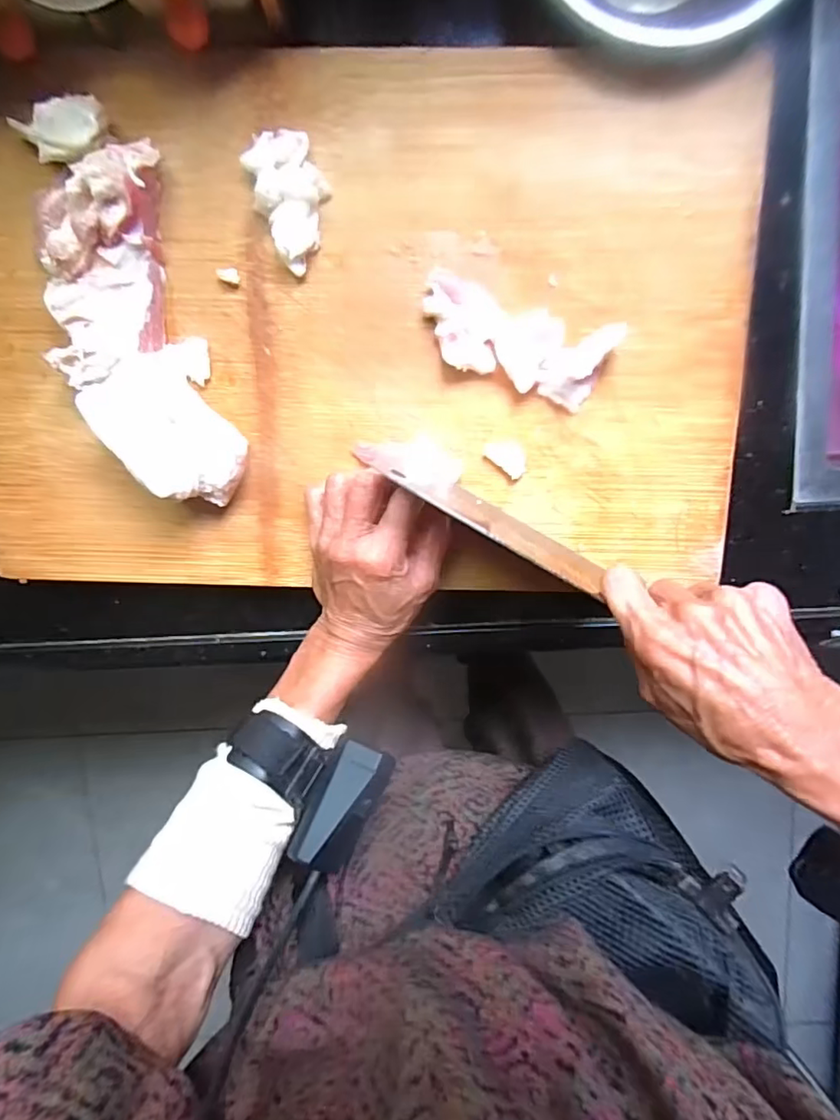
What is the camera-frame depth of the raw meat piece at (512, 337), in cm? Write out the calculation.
Edges: (427, 280), (623, 341)
Actual size across the view ≈ 12.9 cm
Apparent size = √((623 − 427)² + (341 − 280)²) = 205 px
Focal length ≈ 570 px
Distance = focal length × actual size / apparent size = 570 × 12.9 / 205 = 35.9 cm
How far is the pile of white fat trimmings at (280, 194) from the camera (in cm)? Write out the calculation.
Edges: (252, 141), (307, 269)
Actual size across the view ≈ 8.6 cm
Apparent size = √((307 − 252)² + (269 − 141)²) = 139 px
Distance = focal length × actual size / apparent size = 570 × 8.6 / 139 = 35.3 cm
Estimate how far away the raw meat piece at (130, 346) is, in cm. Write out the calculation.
Edges: (107, 144), (216, 506)
Actual size across the view ≈ 23.1 cm
Apparent size = √((216 − 107)² + (506 − 144)²) = 378 px
Distance = focal length × actual size / apparent size = 570 × 23.1 / 378 = 34.8 cm
